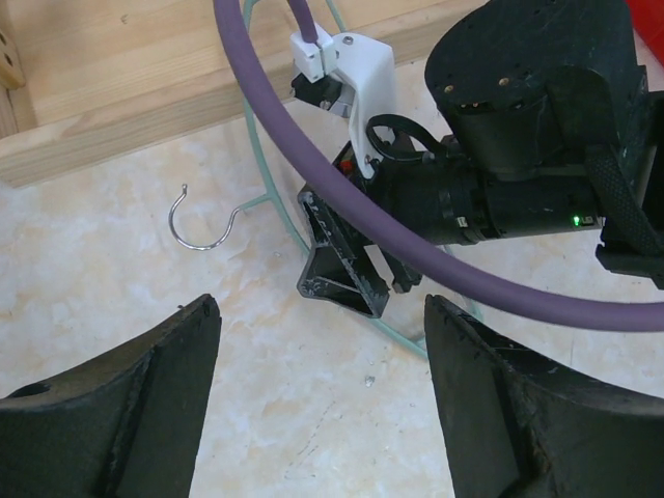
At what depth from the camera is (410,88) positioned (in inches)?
17.15

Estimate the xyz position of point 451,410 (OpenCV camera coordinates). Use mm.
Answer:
(32, 43, 119)

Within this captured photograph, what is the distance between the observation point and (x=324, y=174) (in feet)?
0.469

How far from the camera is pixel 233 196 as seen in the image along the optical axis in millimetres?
397

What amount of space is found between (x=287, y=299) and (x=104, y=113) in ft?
0.692

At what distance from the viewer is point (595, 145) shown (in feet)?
0.568

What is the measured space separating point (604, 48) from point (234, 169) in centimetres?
31.0

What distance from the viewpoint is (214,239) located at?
38.6 cm

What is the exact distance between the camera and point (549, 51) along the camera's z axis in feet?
0.508

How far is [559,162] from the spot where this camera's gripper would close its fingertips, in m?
0.118

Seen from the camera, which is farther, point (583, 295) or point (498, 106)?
point (583, 295)

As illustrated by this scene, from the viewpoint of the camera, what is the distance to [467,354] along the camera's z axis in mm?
106

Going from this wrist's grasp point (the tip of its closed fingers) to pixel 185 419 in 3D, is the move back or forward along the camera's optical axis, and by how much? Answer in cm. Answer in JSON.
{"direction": "back", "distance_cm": 4.0}

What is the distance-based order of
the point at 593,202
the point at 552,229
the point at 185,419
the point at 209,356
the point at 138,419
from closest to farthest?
the point at 138,419 < the point at 185,419 < the point at 209,356 < the point at 593,202 < the point at 552,229

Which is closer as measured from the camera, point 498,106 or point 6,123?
point 498,106

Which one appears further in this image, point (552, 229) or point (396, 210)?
point (396, 210)

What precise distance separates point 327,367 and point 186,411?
26.2 centimetres

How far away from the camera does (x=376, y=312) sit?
0.292 m

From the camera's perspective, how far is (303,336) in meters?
0.369

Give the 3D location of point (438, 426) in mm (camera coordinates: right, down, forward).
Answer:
(84, 142, 358)

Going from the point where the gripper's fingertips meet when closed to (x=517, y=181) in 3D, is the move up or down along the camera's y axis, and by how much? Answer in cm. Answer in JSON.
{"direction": "up", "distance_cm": 5.0}

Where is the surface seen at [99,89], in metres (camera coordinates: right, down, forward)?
(-0.217, -0.148, 0.410)

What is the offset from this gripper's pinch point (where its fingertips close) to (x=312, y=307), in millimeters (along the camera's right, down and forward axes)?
(-13, 30, 226)

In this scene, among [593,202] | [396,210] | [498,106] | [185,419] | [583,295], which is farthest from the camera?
[583,295]

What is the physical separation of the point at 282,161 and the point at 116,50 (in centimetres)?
19.6

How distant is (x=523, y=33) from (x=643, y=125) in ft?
0.239

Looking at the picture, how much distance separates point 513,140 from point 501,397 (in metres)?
0.123
